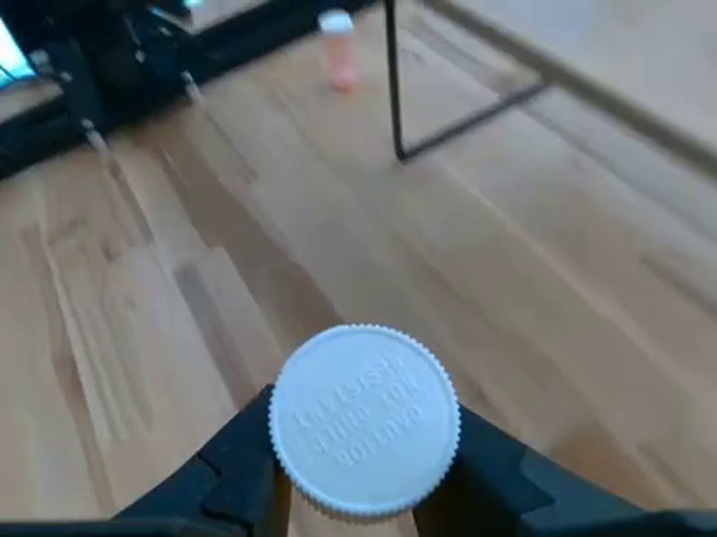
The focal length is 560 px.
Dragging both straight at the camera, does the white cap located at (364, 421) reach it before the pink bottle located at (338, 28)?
yes
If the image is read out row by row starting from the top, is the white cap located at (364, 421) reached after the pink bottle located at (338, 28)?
yes
